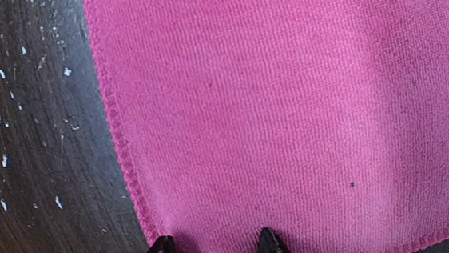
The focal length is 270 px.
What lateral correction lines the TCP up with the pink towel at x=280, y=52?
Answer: 1.9 centimeters right
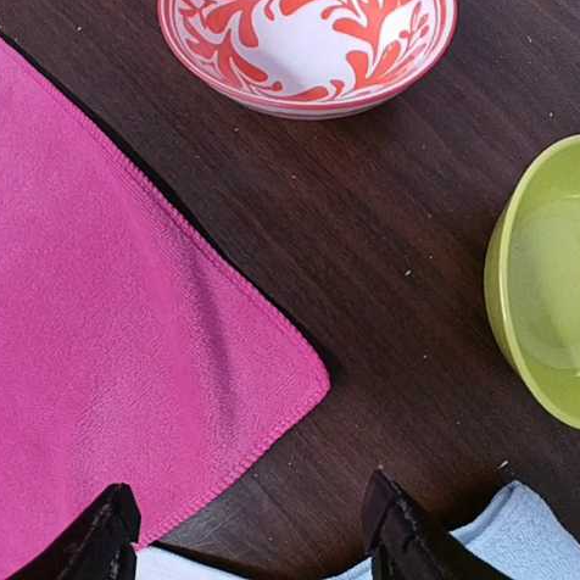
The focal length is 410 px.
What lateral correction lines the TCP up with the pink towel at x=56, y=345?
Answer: 9.8 centimeters left
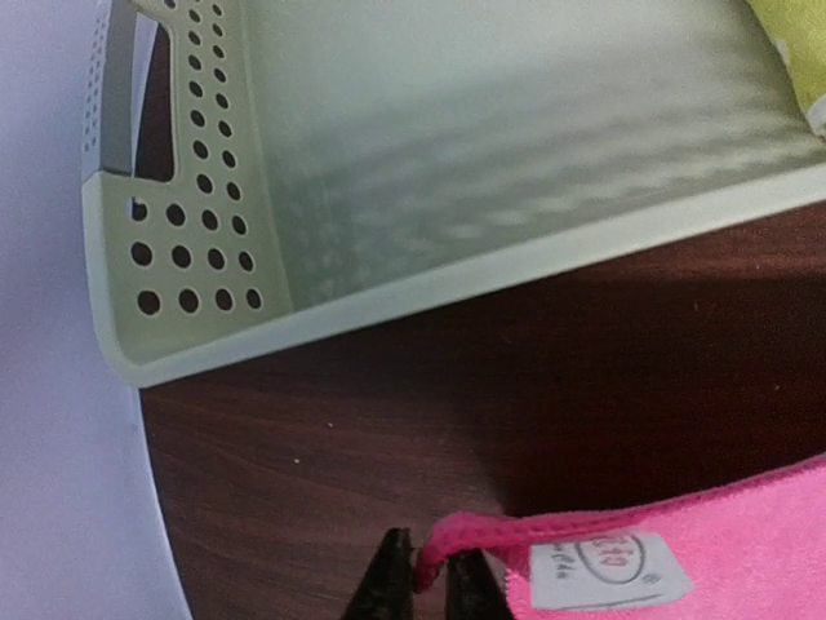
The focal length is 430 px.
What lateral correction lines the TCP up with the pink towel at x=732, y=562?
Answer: 11.2 centimeters right
